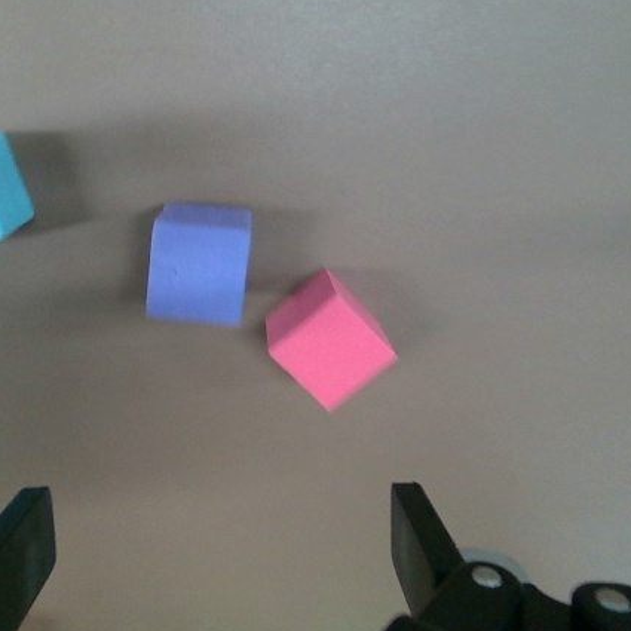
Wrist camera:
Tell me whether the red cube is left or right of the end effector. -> Right
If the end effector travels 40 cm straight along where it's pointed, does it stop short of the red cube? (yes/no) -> No
